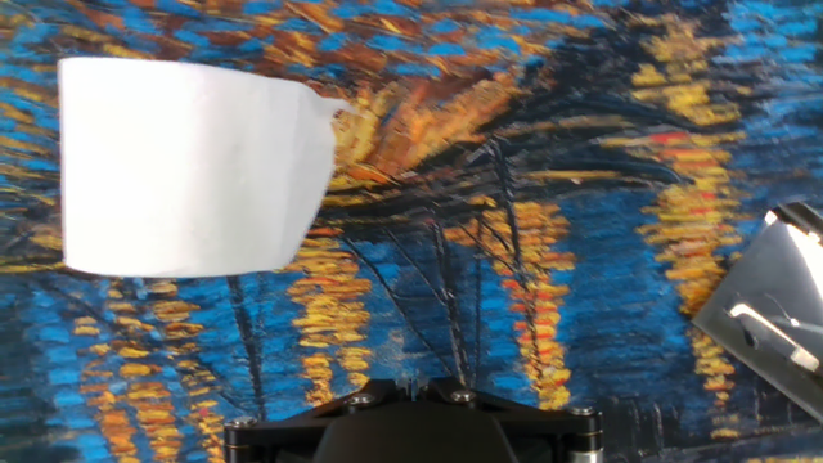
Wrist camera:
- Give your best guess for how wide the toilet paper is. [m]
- 0.105 meters
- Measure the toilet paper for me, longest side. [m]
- 0.149 meters
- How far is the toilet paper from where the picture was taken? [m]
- 0.295 meters
